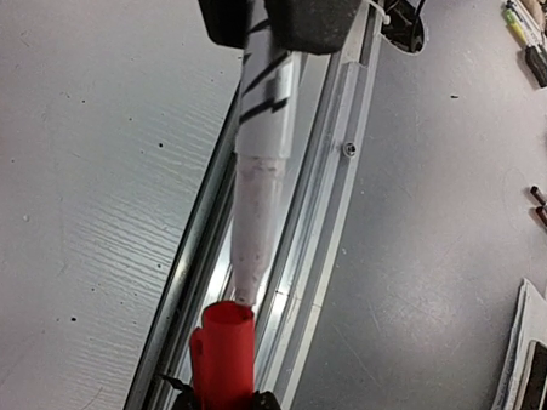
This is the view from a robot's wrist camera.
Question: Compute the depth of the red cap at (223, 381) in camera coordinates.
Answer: About 0.081 metres.

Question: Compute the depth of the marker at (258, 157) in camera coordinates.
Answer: About 0.068 metres.

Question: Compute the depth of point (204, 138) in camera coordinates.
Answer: About 0.272 metres.

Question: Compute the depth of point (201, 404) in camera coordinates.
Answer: About 0.085 metres.

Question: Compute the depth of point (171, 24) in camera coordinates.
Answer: About 0.269 metres.

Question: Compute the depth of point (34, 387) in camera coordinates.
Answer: About 0.194 metres.

